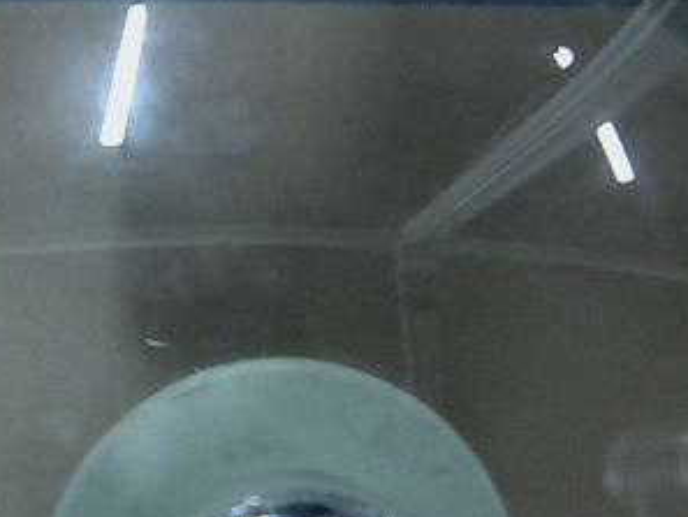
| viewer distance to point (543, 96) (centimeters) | 23.8 |
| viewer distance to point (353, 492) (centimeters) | 16.8 |
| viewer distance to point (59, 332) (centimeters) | 23.0 |
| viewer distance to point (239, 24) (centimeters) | 22.9 |
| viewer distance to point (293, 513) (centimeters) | 14.1 |
